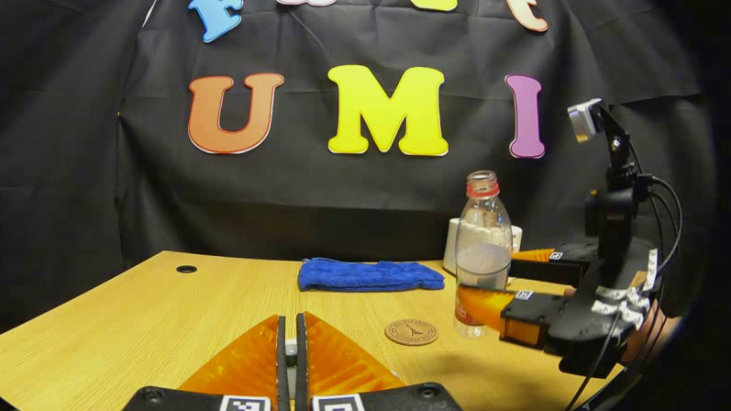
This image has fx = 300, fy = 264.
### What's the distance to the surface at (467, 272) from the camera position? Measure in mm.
Around 265 mm.

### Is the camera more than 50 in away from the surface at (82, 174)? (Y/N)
N

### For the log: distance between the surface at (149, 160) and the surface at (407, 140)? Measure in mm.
Around 792 mm.

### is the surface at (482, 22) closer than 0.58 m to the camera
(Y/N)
N

